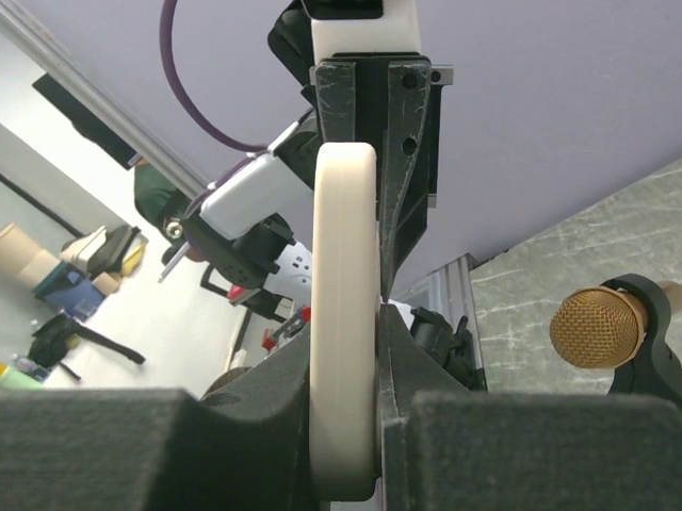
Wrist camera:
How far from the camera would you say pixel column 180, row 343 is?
approx. 2.88 meters
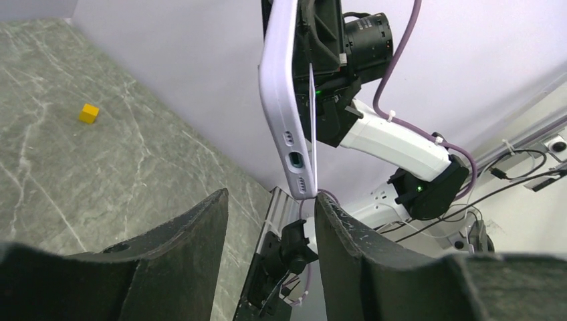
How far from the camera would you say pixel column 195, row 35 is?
approx. 0.71 meters
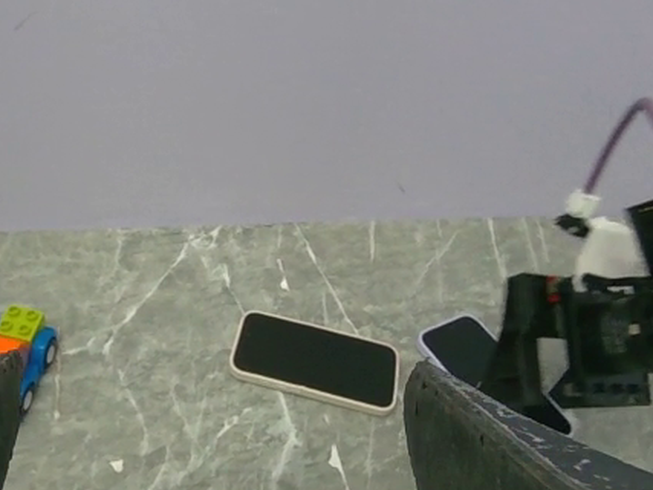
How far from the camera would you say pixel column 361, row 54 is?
approx. 0.62 meters
